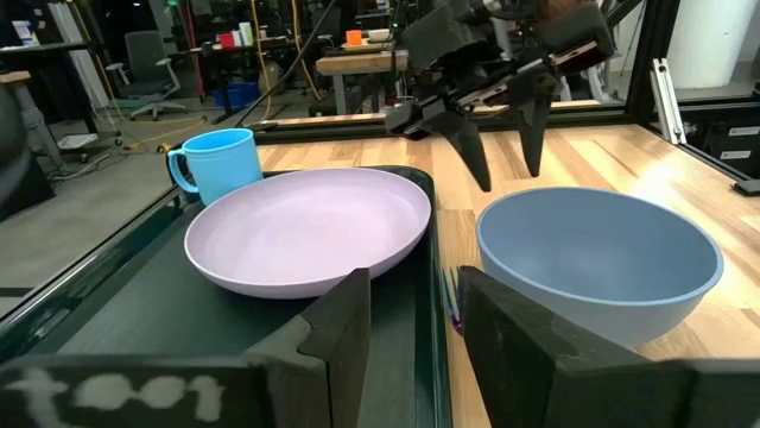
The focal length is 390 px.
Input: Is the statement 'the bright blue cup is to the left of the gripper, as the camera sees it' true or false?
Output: True.
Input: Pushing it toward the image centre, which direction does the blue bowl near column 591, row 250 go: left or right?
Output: Left.
